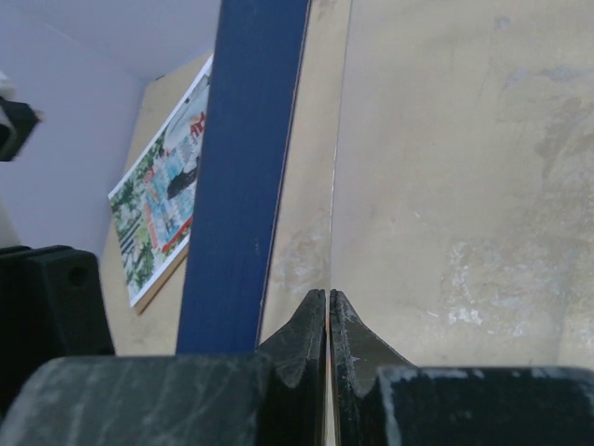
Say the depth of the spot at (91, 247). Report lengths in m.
0.85
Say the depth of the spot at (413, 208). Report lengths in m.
0.40
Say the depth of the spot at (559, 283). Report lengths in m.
0.30
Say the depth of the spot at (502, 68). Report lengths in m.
0.38
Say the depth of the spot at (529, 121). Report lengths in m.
0.35
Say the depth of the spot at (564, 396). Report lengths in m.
0.03
